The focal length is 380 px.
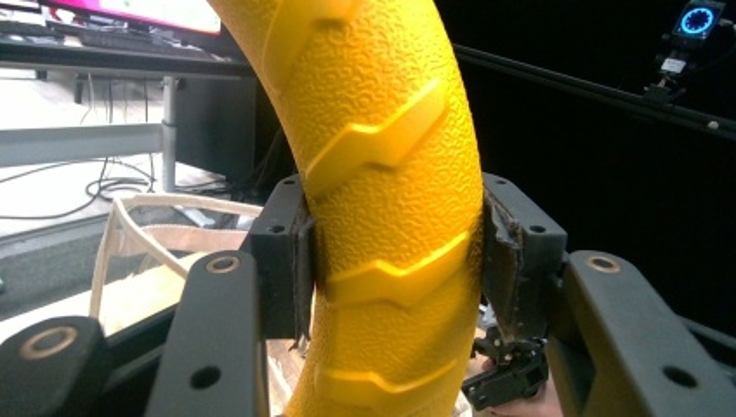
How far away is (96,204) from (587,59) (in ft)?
6.81

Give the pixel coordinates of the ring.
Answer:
[382, 200]

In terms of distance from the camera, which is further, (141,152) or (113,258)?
(141,152)

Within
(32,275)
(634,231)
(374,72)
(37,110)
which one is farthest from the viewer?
(37,110)

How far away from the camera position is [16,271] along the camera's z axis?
1314mm

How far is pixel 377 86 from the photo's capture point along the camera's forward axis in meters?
0.08

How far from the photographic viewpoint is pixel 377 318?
0.09 metres

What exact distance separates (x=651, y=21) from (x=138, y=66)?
1327 mm

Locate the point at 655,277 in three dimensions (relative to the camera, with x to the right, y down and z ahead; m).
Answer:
(0.826, 0.196, 1.074)

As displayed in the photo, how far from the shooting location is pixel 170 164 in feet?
6.25

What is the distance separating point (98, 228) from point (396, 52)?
1956 millimetres

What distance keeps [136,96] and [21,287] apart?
1416 millimetres

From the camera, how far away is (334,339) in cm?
9.1

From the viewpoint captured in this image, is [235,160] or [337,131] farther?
[235,160]

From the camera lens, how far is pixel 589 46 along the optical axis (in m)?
1.03

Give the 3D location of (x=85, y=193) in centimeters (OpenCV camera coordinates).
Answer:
(-138.0, -7.4, 182.6)

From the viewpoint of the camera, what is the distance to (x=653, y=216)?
3.414ft

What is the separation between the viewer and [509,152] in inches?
47.58
